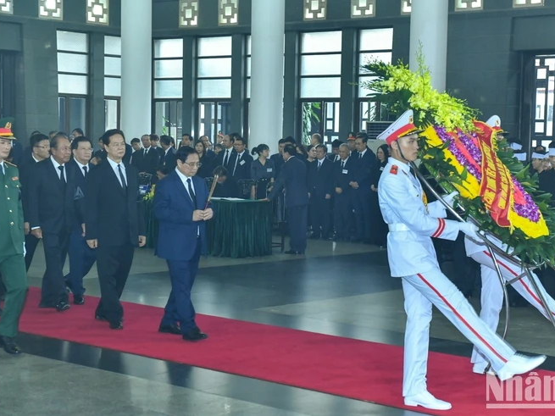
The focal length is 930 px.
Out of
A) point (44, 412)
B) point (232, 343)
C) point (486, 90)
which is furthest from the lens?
point (486, 90)

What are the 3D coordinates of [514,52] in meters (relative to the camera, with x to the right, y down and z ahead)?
(5.00, -3.27, 19.50)

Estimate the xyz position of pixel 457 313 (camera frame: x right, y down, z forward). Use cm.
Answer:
(121, 72, 627)

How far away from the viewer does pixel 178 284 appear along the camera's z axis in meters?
8.37

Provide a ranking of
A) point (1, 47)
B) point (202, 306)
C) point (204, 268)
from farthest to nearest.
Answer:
1. point (1, 47)
2. point (204, 268)
3. point (202, 306)

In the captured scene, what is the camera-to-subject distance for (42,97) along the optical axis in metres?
24.0

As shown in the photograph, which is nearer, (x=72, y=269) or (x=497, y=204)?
(x=497, y=204)

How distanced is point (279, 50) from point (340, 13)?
305 centimetres

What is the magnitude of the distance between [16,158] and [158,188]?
4.95 meters

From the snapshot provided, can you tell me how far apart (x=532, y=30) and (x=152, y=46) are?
36.1ft

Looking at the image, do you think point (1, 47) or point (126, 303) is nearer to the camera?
point (126, 303)

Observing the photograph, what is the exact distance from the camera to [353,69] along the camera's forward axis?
22.3 metres

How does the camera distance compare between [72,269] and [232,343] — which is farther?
[72,269]

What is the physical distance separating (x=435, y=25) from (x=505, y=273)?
10.5 metres

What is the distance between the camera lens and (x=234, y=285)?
38.4ft

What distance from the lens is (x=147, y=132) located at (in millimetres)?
22588

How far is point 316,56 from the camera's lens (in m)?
23.0

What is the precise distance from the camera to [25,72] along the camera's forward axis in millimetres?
23689

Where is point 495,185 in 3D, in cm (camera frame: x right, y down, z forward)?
(155, -16, 660)

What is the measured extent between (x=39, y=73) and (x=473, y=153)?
1907 cm

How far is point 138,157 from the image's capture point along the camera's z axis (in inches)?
779

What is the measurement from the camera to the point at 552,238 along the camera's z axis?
6.71 metres

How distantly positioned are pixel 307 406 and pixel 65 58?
2006 centimetres
